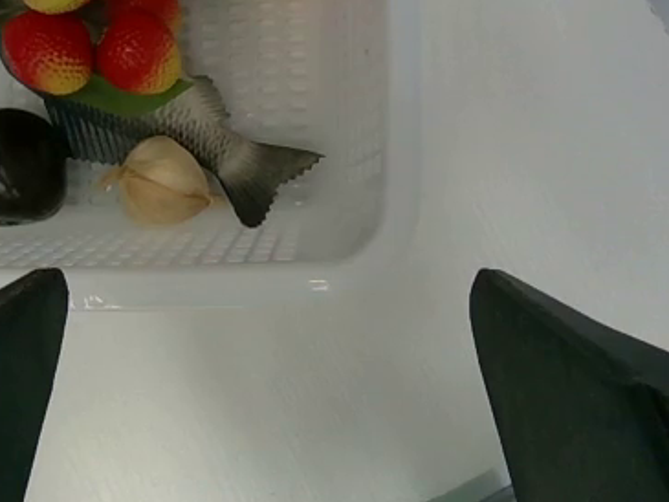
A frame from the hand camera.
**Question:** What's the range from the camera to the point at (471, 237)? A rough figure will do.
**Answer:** 388 millimetres.

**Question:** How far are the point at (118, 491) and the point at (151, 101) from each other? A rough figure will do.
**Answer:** 211 millimetres.

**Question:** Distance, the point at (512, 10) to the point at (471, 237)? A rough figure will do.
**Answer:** 126 millimetres.

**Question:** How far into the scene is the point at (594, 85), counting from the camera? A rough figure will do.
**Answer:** 389 millimetres.

